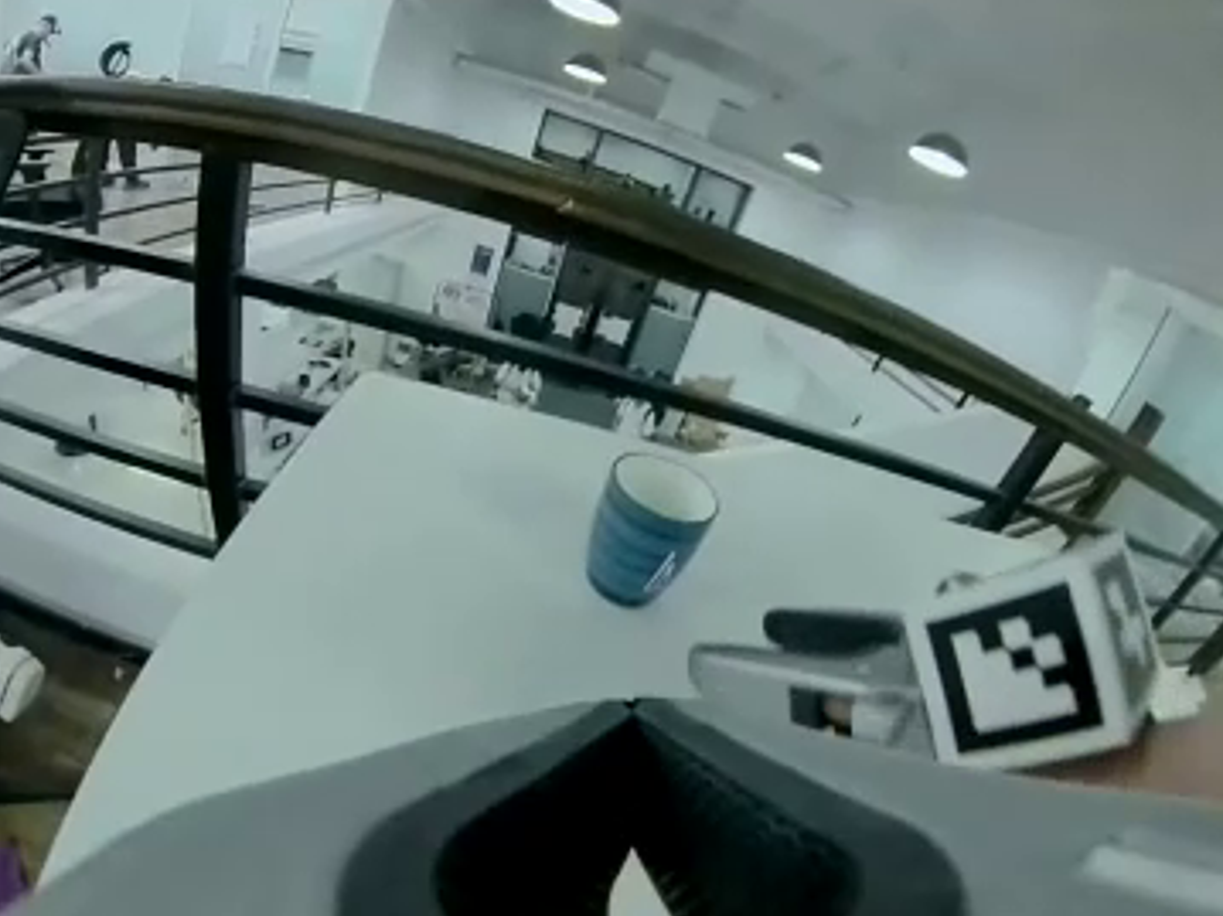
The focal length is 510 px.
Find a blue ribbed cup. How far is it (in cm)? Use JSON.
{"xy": [648, 526], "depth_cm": 32.4}
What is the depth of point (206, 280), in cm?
55.1
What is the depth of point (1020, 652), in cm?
13.8
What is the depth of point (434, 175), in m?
0.52
